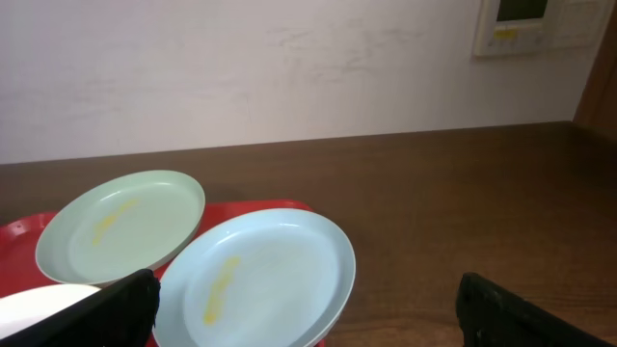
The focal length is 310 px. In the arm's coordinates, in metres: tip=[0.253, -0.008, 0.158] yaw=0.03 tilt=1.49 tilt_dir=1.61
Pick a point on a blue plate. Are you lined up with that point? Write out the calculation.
Blue plate: at (253, 283)
Where the gripper would land if lowered straight down: below the picture
Gap right in the picture: about -0.065 m
Gap up in the picture: about 0.148 m
Picture right, in the arm's axes = (cos(yaw), sin(yaw)) = (cos(0.03), sin(0.03)) = (1.000, 0.030)
Picture up, in the arm's axes = (-sin(yaw), cos(yaw)) = (-0.030, 1.000)
Move = gap right * picture right + gap up * picture up = -0.065 * (1.000, 0.030) + 0.148 * (-0.030, 1.000) = (-0.069, 0.146) m
Target = tip + move = (0.253, -0.008) + (-0.069, 0.146) = (0.184, 0.138) m
Distance to move = sqrt((-0.069)^2 + 0.146^2) = 0.161 m
Lined up (within 0.02 m)? 0.161 >= 0.02, so no
